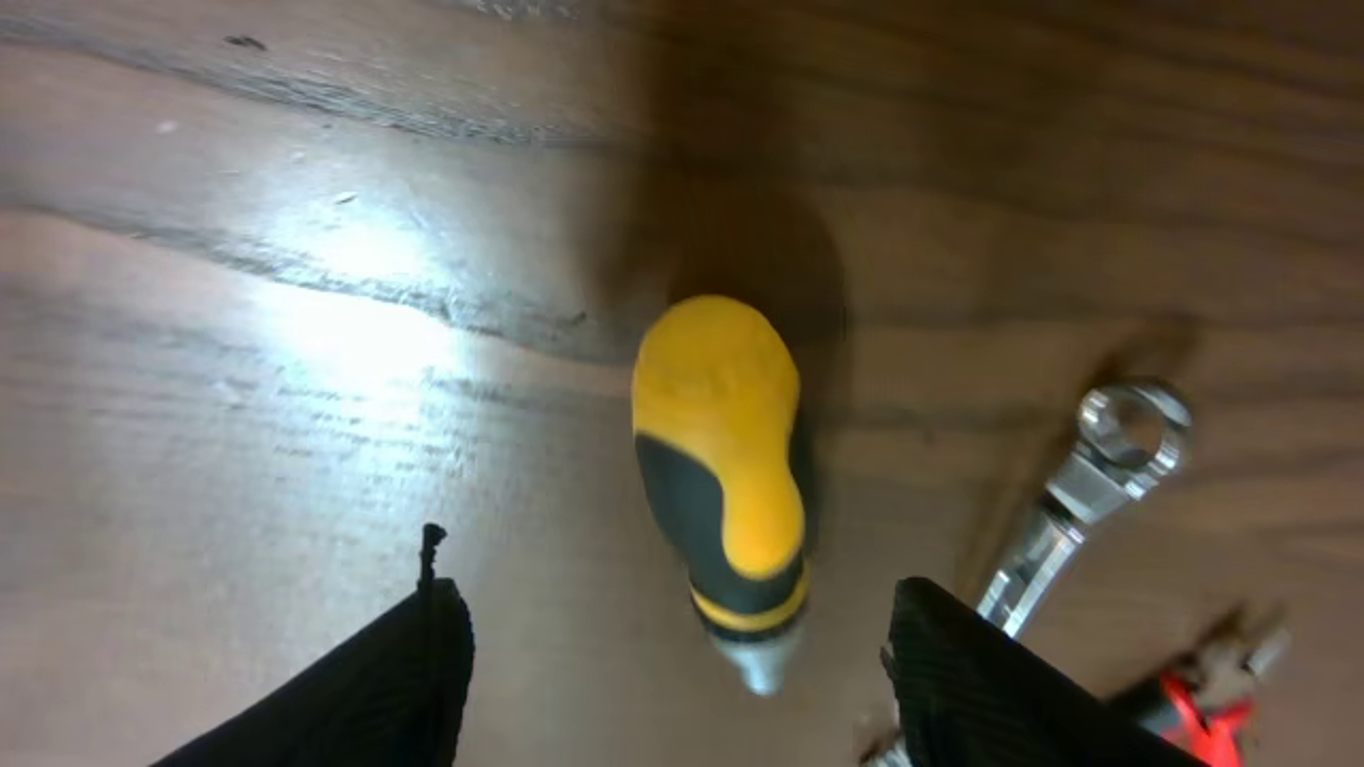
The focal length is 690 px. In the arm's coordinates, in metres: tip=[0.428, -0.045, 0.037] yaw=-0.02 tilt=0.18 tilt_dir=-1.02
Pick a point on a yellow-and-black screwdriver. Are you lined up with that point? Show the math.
Yellow-and-black screwdriver: pixel (717, 382)
Where the gripper would land: (662, 518)
Error right in the picture ≈ 0.008 m
Error up in the picture ≈ 0.027 m
Picture right, in the arm's axes = (cos(yaw), sin(yaw)) = (cos(-0.02), sin(-0.02)) = (1.000, -0.020)
Picture up, in the arm's axes = (-sin(yaw), cos(yaw)) = (0.020, 1.000)
Move = error right · picture right + error up · picture up = 0.008 · (1.000, -0.020) + 0.027 · (0.020, 1.000) = (0.009, 0.027) m
New position = tip + move = (0.428, -0.045) + (0.009, 0.027) = (0.437, -0.018) m
Distance to move = √(0.009² + 0.027²) = 0.028 m
Lined up (within 0.02 m)? 0.028 ≥ 0.02, so no
